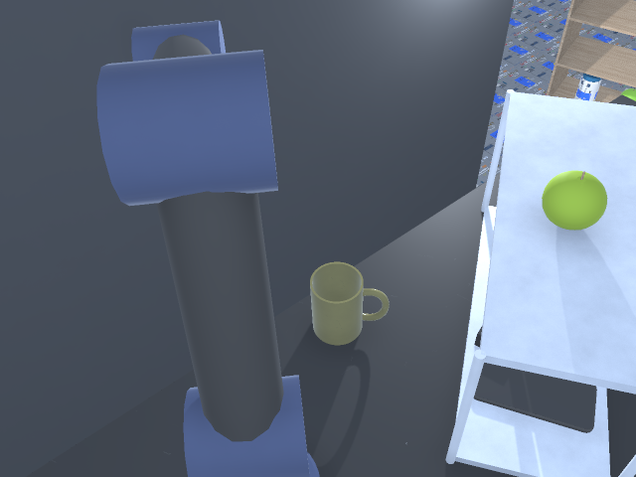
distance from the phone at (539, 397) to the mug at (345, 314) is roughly 269 mm
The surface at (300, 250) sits 1418 mm from the camera.
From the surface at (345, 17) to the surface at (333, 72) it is 102 mm.
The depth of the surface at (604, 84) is 2594 mm.
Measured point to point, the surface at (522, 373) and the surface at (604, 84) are 2173 mm apart.
